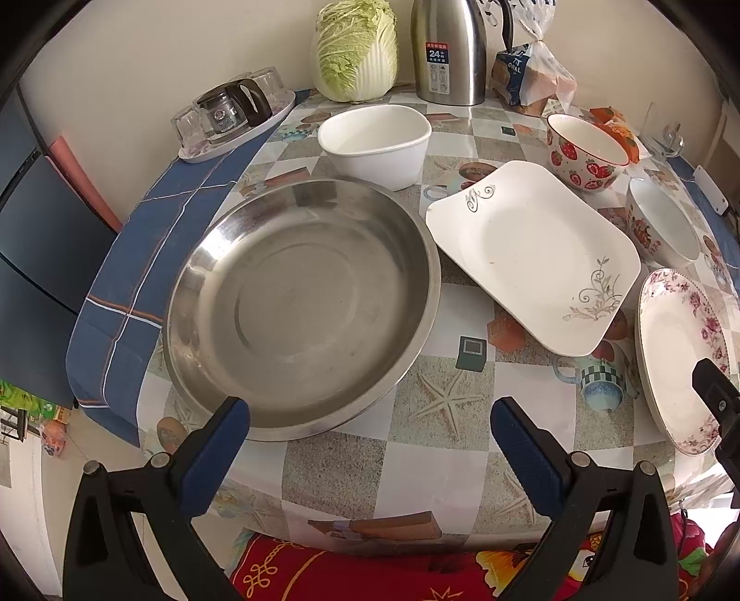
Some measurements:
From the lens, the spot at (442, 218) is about 21 cm away.
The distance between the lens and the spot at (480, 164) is 28 cm.
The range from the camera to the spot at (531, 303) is 19 cm.
